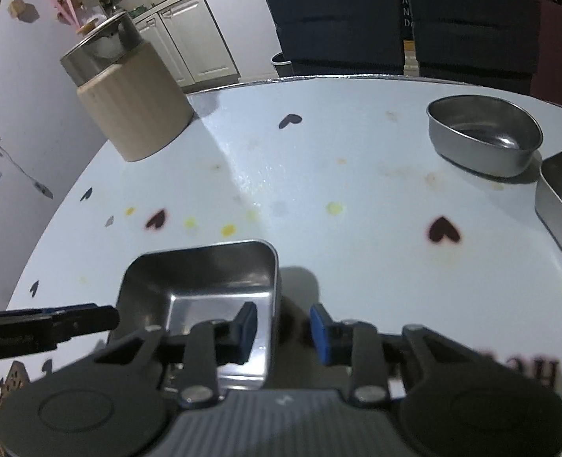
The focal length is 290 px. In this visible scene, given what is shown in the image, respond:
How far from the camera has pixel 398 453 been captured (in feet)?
0.108

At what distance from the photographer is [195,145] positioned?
354 millimetres

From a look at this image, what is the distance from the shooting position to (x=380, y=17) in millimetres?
501

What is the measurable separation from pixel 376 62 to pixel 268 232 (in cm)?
60.4

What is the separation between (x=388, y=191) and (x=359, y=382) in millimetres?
198

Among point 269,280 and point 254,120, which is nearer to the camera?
point 269,280

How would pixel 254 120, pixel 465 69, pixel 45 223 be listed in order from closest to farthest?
pixel 254 120 < pixel 465 69 < pixel 45 223

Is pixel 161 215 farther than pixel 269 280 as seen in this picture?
Yes

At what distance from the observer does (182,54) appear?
1.869m

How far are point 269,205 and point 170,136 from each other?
0.717 ft

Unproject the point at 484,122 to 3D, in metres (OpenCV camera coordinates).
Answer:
(0.190, -0.103, 0.215)

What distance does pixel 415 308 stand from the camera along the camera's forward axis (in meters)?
0.169

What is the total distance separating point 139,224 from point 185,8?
1991 mm

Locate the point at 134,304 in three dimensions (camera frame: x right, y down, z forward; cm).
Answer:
(-10.6, 5.3, 18.8)

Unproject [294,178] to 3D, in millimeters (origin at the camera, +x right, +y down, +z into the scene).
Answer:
(12, -46, 266)

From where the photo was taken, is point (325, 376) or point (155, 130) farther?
point (155, 130)

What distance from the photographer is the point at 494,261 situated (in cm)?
16.6

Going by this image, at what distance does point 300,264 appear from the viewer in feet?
0.700

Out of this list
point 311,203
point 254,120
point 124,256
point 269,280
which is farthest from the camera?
point 254,120

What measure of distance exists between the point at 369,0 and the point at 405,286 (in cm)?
62.6

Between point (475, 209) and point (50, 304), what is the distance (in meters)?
0.472

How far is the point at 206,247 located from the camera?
182mm

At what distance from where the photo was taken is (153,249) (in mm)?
271
